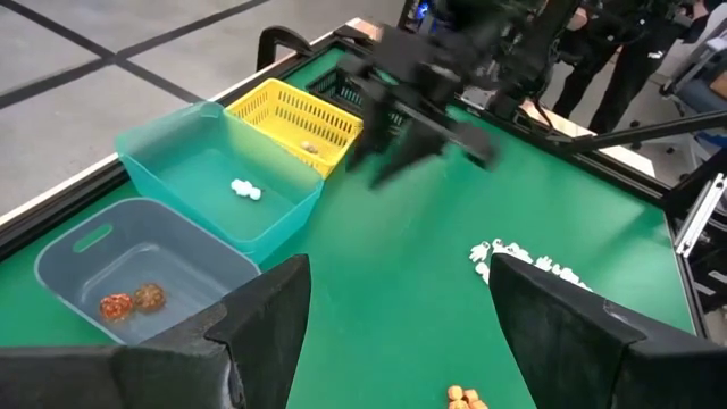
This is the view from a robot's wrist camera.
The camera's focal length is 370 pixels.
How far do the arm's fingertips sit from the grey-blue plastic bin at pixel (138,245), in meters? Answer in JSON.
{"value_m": 0.341}
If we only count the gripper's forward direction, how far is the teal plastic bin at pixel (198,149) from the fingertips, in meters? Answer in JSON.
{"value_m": 0.363}
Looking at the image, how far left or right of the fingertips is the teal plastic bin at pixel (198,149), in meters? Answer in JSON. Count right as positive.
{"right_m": -0.224}
